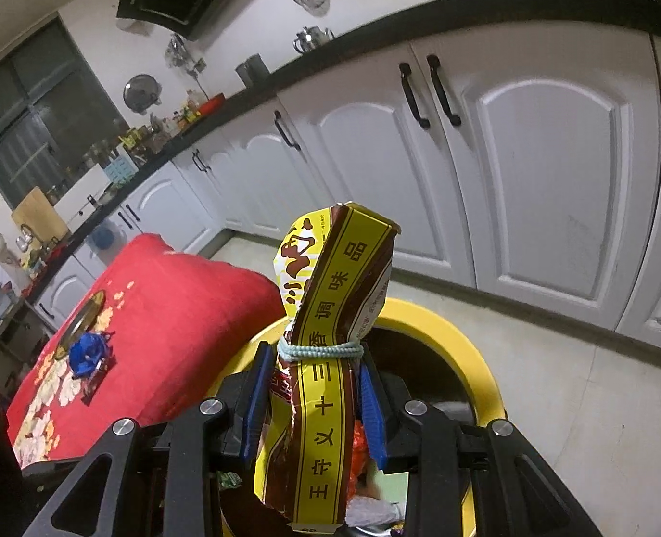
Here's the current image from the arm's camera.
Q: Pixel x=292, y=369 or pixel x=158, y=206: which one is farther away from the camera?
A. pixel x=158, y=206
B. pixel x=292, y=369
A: A.
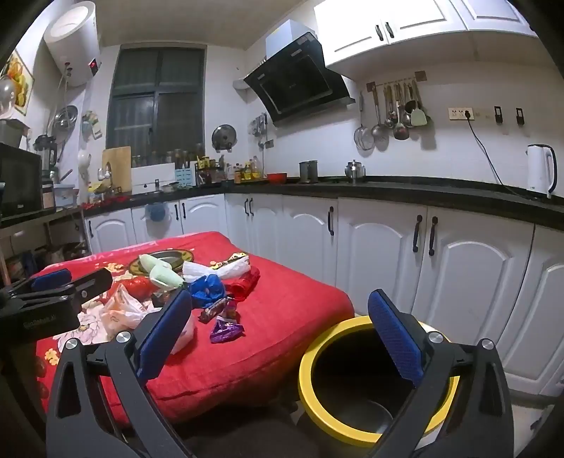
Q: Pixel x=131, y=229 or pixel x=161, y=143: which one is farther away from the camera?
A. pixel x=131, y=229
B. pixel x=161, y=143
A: B.
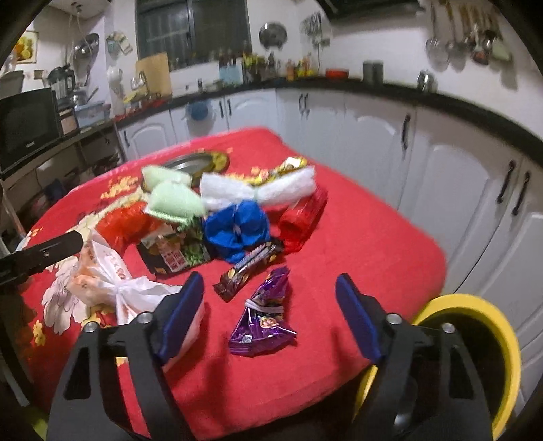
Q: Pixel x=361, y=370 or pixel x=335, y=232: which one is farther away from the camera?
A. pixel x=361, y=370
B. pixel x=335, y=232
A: B.
